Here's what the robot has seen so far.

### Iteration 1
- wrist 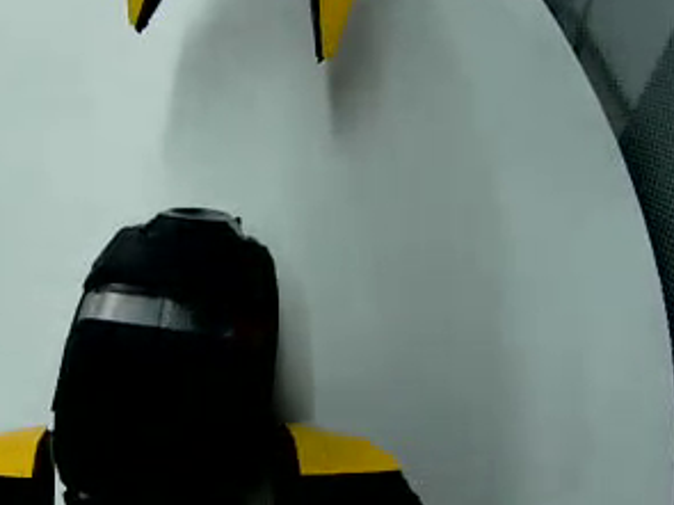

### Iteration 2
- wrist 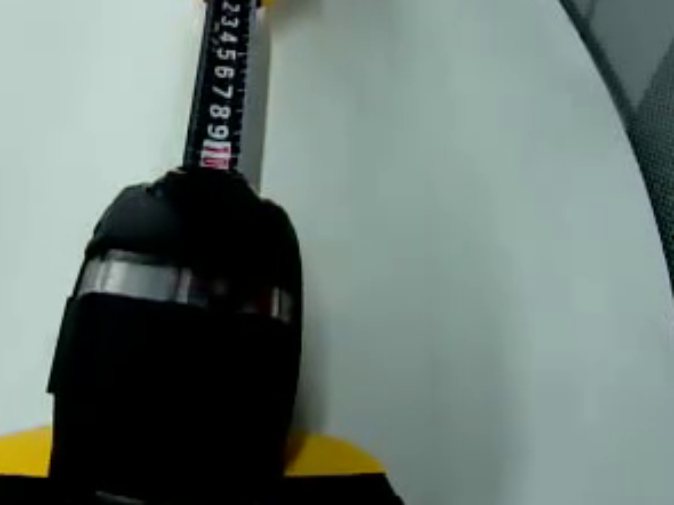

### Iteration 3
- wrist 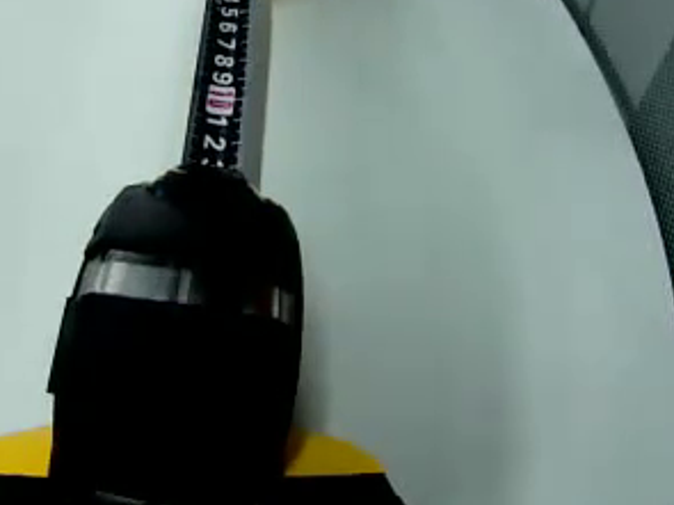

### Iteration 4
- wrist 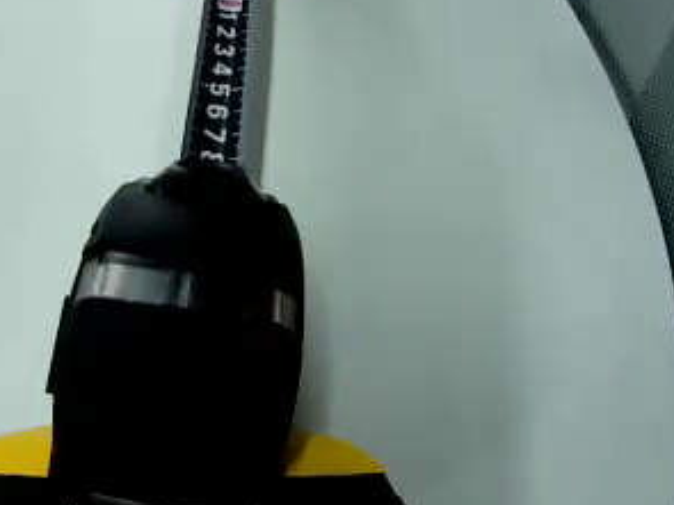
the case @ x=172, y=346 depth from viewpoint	76 mm.
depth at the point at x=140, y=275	76 mm.
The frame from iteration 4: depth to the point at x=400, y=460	155 mm.
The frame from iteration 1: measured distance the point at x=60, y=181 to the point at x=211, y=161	67 mm.
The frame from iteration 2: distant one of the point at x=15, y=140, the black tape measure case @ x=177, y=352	The point at x=15, y=140.
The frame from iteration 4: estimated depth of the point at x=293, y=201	182 mm.
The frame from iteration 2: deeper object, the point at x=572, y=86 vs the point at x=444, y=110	The point at x=572, y=86.
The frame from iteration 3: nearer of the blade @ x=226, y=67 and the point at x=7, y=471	The point at x=7, y=471.
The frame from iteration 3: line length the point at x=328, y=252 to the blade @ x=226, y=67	91 mm.
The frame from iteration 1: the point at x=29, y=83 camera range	197 mm.
